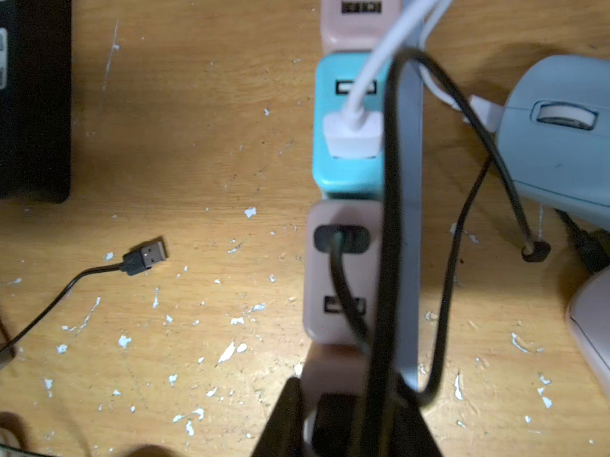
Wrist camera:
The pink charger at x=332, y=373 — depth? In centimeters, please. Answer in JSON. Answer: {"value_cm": 7.8}
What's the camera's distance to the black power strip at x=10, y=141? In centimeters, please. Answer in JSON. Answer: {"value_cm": 19.2}
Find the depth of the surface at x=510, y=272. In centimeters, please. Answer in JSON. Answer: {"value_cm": 14.7}
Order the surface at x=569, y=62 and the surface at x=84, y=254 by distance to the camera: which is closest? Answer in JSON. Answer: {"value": "surface at x=569, y=62"}
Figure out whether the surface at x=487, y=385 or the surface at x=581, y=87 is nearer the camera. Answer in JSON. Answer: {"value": "surface at x=581, y=87"}
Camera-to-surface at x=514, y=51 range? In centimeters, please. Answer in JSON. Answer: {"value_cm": 14.5}
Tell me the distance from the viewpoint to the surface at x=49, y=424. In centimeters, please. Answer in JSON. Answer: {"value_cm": 22.7}
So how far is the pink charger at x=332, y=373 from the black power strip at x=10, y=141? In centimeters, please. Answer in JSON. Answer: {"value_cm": 22.6}
